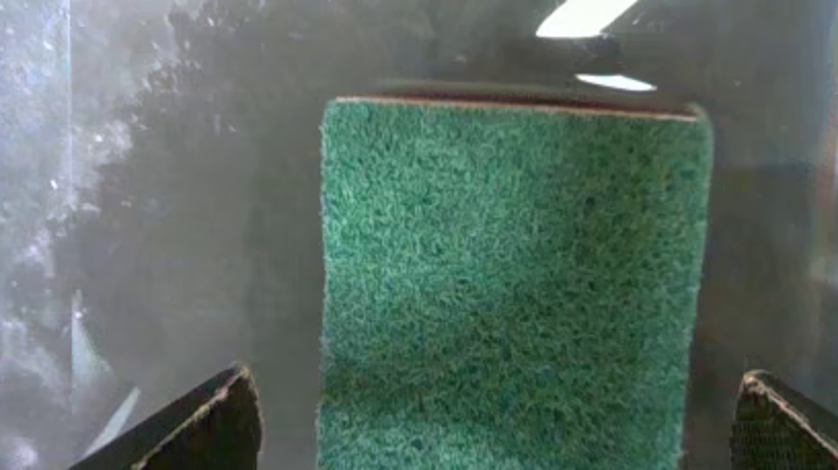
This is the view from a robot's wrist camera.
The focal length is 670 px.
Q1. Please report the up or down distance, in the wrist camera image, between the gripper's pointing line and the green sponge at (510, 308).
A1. 0.014m up

